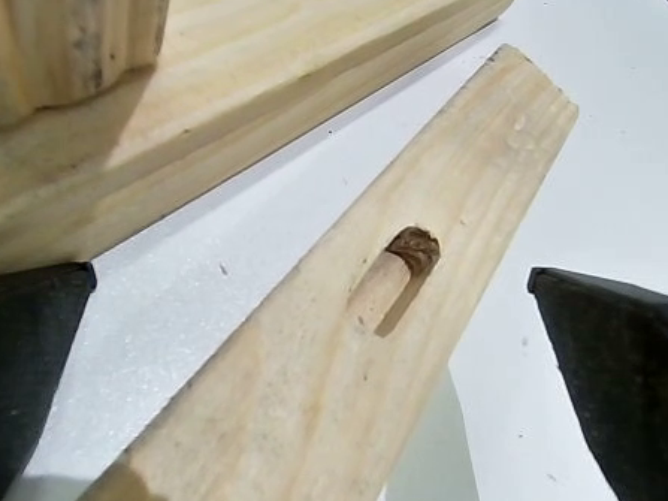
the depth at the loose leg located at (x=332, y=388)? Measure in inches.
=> Approximately 3.2 in.
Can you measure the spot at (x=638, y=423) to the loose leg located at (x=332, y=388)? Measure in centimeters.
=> Approximately 4.6 cm.
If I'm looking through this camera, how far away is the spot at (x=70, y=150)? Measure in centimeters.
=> Approximately 7.5 cm.
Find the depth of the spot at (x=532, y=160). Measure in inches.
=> Approximately 5.2 in.
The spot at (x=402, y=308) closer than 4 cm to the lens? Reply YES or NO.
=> NO.
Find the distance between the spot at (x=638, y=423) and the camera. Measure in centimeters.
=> Approximately 6.8 cm.
